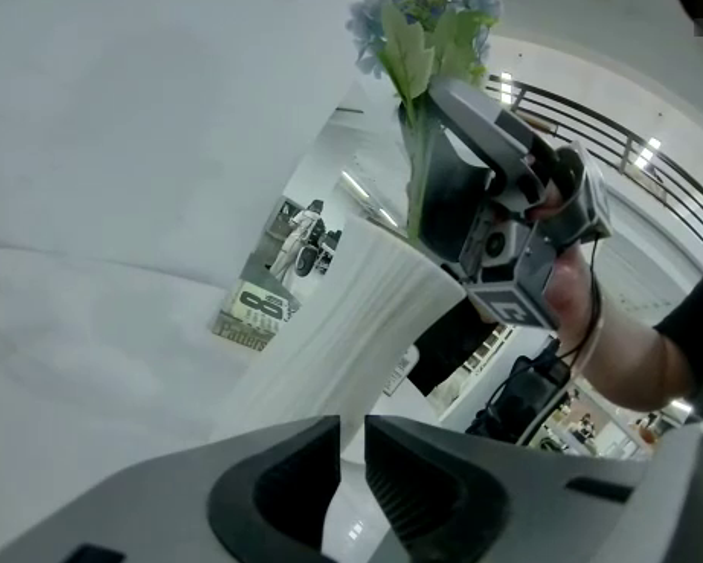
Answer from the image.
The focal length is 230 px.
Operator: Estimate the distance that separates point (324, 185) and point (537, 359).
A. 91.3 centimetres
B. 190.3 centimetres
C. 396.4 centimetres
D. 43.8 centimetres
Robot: C.
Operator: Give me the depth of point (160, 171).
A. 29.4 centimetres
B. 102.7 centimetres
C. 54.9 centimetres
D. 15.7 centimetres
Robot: A.
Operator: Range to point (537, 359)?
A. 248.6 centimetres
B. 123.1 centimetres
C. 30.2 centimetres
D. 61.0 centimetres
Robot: B.
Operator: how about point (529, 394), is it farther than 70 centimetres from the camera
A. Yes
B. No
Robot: A.
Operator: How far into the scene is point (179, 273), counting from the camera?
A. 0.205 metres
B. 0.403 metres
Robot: B.
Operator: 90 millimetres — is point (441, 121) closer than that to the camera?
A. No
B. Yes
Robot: A.
